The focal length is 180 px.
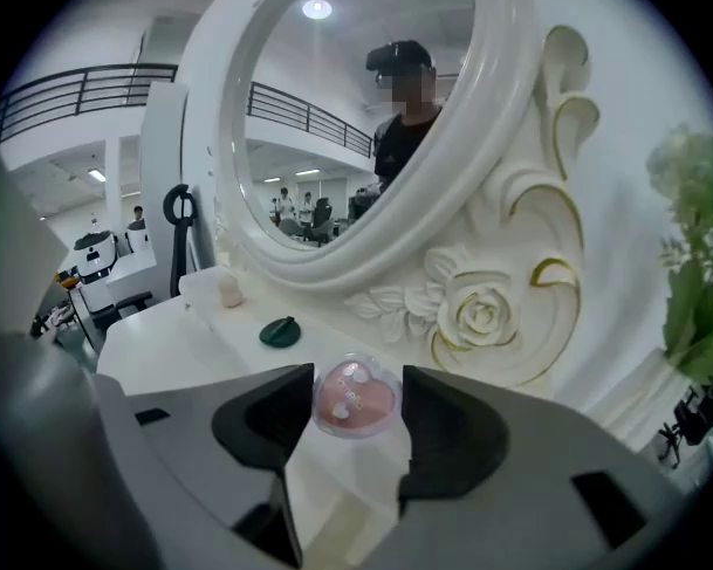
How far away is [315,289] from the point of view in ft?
0.696

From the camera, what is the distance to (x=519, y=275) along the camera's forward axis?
0.332ft

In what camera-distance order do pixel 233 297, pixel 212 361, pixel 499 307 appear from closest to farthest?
pixel 499 307 < pixel 212 361 < pixel 233 297

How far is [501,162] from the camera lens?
0.080 meters

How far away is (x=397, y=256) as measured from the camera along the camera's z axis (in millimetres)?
143

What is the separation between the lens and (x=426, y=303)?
0.153m

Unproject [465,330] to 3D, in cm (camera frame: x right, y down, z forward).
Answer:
(8.5, 3.6, 12.3)

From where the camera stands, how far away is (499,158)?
79 mm

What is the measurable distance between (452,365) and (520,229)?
13.6 cm

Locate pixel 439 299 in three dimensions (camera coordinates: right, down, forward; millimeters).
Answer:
(72, 12, 144)

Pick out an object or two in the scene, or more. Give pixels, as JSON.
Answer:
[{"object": "heart-shaped compact", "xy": [354, 400]}]

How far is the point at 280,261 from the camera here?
240 mm

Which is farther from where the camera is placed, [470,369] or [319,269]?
[319,269]

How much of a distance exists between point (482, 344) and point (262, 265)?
30.7 centimetres

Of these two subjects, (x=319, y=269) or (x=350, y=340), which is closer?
(x=319, y=269)

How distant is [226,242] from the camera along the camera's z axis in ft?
1.179

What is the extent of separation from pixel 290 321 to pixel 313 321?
3.4cm

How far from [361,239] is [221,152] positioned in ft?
1.307
